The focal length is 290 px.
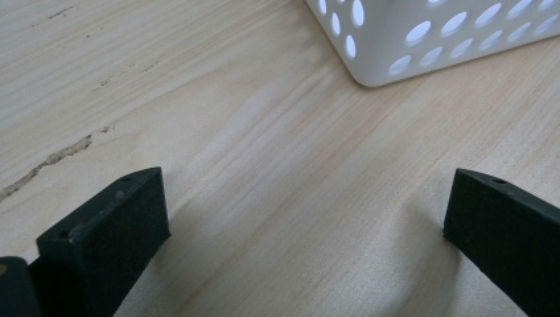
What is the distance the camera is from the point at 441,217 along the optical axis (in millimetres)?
99

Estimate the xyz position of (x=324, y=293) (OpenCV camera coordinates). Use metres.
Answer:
(0.014, 0.042, 0.088)

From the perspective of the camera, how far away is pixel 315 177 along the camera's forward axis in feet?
0.35

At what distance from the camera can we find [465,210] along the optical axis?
7.8cm

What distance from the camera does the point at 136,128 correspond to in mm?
115

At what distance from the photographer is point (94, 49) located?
0.14m

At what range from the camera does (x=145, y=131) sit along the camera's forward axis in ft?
0.38

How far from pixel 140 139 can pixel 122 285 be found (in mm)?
64

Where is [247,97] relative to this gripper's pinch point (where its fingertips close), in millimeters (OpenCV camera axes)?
(-23, -34, 9)

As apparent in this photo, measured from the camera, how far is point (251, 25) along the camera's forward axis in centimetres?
14.3

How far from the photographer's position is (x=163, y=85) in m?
0.12

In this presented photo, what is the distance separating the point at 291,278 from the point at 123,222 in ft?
0.17

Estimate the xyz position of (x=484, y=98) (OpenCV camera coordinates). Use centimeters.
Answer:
(8.8, -2.6, 12.2)

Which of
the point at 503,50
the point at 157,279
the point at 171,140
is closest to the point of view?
the point at 157,279

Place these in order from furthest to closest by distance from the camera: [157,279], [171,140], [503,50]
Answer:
[503,50], [171,140], [157,279]

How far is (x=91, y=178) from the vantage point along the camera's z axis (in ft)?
0.34

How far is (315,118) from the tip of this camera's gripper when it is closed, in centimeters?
2.5

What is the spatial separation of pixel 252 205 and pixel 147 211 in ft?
0.12

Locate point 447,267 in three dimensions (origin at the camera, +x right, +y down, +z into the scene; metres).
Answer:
(0.054, 0.035, 0.091)

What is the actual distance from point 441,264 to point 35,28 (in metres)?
0.21

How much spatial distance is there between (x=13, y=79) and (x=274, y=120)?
118mm

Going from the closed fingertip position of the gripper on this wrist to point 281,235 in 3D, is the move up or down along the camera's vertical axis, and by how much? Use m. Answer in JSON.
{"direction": "down", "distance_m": 0.018}

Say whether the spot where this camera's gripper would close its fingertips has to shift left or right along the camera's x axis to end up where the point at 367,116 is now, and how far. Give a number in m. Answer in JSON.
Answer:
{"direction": "right", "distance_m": 0.026}

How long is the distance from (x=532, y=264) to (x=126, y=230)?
0.09 meters

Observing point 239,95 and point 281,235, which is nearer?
point 281,235

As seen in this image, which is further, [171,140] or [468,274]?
[171,140]
